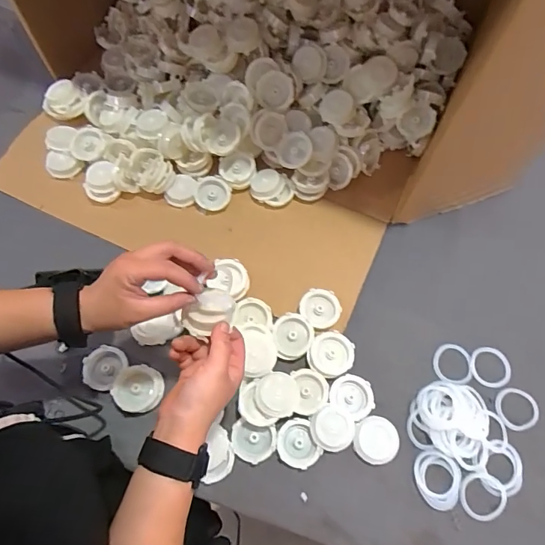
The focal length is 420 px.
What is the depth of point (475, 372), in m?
0.608
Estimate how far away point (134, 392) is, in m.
0.557
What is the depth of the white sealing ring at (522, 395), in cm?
59.0
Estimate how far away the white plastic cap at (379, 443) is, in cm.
56.2
